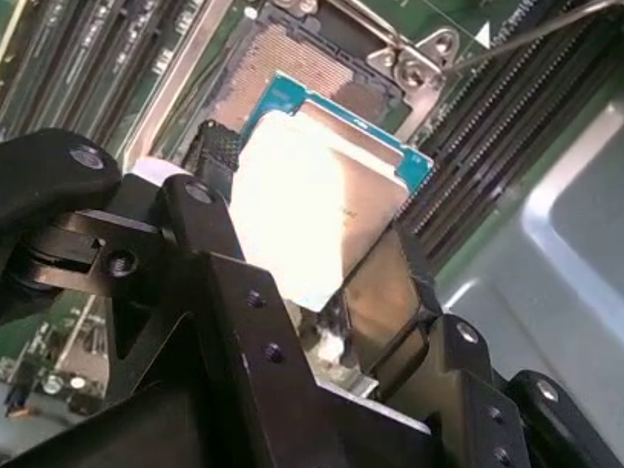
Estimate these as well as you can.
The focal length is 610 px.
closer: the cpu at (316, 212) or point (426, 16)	the cpu at (316, 212)
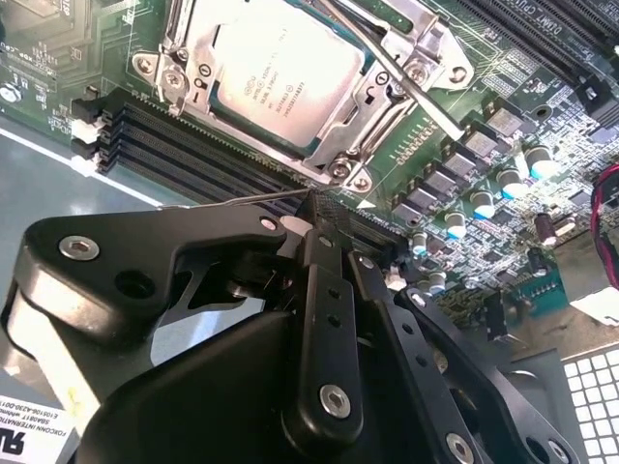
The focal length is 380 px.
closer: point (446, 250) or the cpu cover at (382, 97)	the cpu cover at (382, 97)
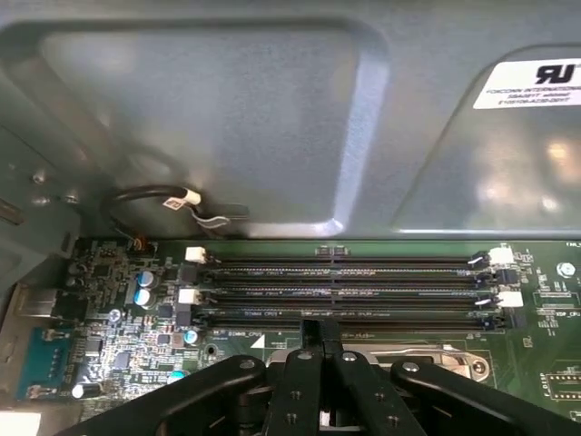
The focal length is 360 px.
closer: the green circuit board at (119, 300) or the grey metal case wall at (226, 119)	the grey metal case wall
